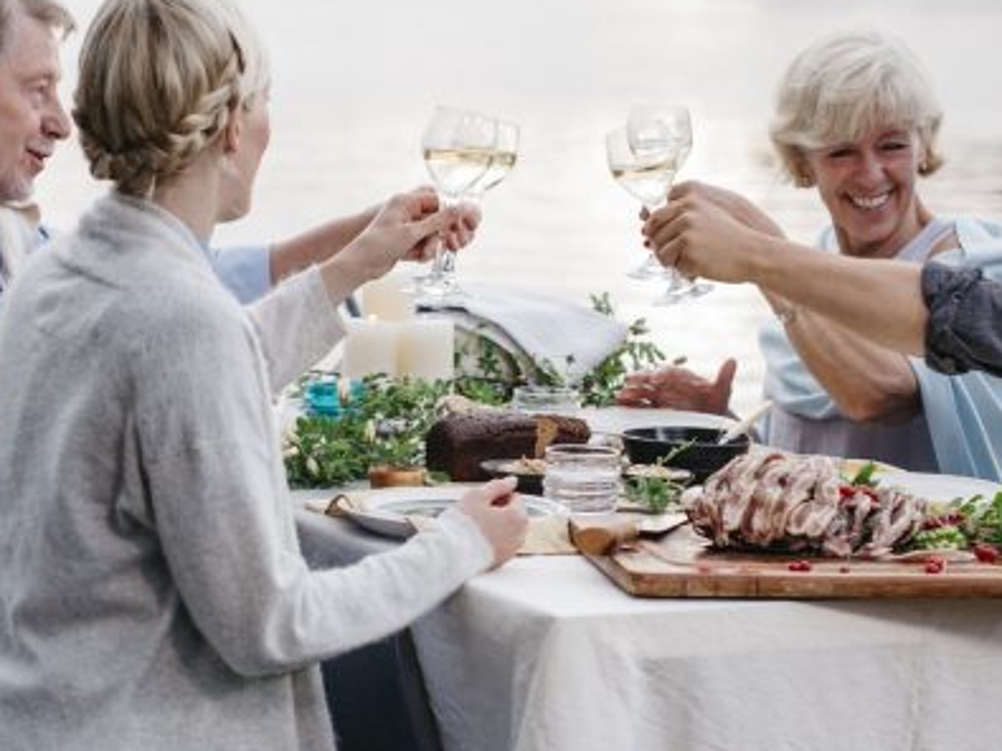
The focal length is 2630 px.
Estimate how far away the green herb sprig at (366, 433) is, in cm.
290.4
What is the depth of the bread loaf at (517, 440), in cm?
288.3
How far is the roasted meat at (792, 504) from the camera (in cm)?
233.2
